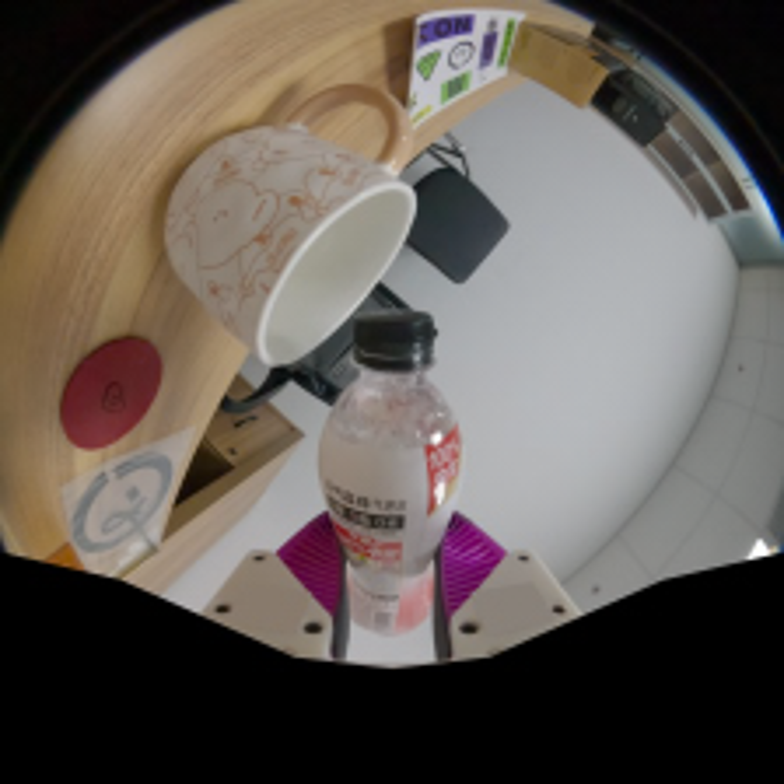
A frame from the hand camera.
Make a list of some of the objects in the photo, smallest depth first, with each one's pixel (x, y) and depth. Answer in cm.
white mug: [281, 232]; 7.2 cm
black chair: [456, 229]; 100.5 cm

